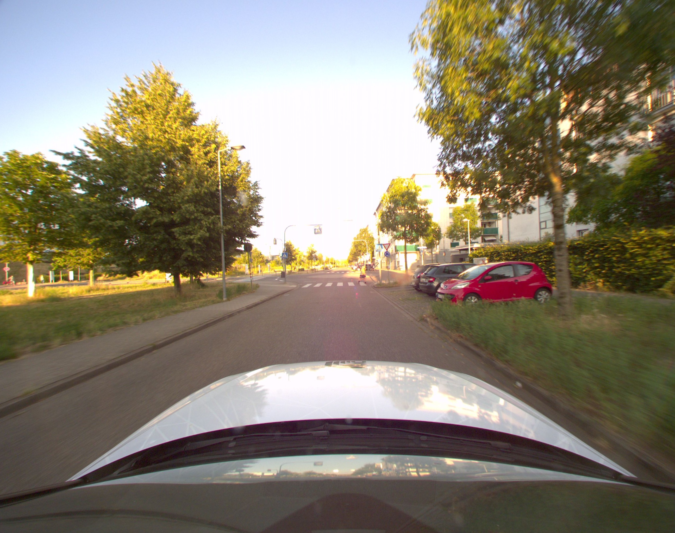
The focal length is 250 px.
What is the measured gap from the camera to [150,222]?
1133cm

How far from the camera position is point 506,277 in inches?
313

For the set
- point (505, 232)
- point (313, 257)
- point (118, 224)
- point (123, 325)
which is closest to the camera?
point (123, 325)

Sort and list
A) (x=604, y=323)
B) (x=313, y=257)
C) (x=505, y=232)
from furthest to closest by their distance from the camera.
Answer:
(x=313, y=257)
(x=505, y=232)
(x=604, y=323)

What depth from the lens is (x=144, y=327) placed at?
683cm

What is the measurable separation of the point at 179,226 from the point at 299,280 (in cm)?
1871

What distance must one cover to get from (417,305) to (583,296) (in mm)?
4591

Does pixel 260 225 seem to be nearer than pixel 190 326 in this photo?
No

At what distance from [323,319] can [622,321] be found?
660 cm

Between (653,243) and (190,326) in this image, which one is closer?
(190,326)

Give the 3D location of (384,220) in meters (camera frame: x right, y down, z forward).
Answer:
(3.34, -3.51, 19.95)

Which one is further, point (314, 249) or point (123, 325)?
point (314, 249)

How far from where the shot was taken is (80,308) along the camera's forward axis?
11.3m

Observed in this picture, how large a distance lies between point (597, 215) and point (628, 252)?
5.02m

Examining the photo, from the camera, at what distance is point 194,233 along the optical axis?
11.1 metres

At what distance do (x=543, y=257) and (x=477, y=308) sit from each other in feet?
28.6

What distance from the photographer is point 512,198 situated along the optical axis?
6487mm

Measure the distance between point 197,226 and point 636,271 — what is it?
53.9 ft

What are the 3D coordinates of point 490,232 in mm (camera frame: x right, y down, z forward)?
(28259, -6238, 48266)

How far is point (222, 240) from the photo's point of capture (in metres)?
12.1

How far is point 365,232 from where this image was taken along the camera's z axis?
53.2m

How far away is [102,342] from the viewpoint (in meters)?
5.47

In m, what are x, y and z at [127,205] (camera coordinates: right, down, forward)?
(-10.30, -2.81, 12.09)
